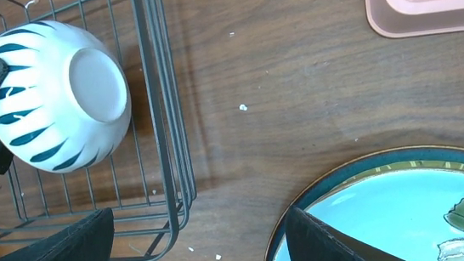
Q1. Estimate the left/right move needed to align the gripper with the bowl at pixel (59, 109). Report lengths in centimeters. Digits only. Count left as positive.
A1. +8.8

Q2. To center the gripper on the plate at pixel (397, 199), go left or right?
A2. right

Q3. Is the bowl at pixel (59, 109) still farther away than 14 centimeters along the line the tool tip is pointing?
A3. no

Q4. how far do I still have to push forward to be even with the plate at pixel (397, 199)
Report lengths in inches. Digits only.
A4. 1.8

